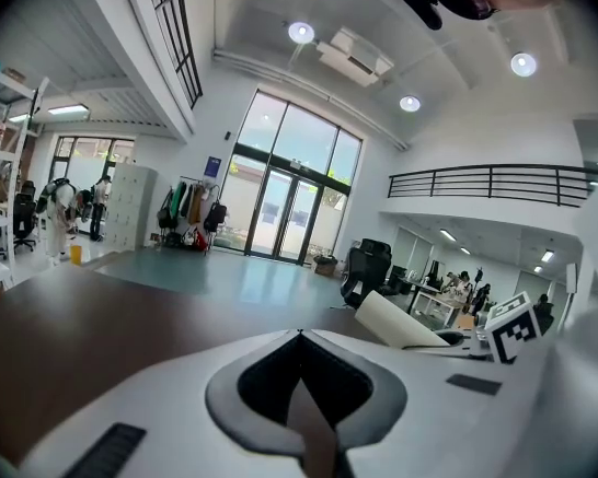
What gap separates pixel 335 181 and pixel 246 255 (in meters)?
3.292

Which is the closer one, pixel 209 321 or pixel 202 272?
pixel 209 321

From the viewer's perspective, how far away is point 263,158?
12.980 ft

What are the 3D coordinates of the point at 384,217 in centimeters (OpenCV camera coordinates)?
(285.4, -75.4, 514.0)

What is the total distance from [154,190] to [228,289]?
291.9cm

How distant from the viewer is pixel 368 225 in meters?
4.991

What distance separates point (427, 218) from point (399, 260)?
1.916 m

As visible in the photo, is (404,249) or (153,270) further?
(404,249)

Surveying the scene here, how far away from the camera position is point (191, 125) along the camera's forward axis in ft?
8.892

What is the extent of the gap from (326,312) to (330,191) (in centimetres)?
451.5

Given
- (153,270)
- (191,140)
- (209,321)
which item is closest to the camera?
(209,321)

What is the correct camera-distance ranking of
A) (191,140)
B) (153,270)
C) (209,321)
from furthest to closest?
1. (191,140)
2. (153,270)
3. (209,321)

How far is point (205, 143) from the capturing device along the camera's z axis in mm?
3178

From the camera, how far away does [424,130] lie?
3.897 meters

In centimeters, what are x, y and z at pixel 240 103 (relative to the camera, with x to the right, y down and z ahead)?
(-139.9, -331.6, 328.6)

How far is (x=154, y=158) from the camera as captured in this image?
9.194 ft

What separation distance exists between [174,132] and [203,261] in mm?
2652

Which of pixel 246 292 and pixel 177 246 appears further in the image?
pixel 177 246

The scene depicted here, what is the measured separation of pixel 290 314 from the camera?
21.40 inches

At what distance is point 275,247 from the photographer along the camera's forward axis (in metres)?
4.447

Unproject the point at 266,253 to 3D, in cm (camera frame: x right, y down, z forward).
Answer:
(-87.4, 38.1, 439.2)

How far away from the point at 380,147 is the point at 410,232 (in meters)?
3.229

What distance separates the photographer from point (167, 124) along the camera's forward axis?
2.150 metres
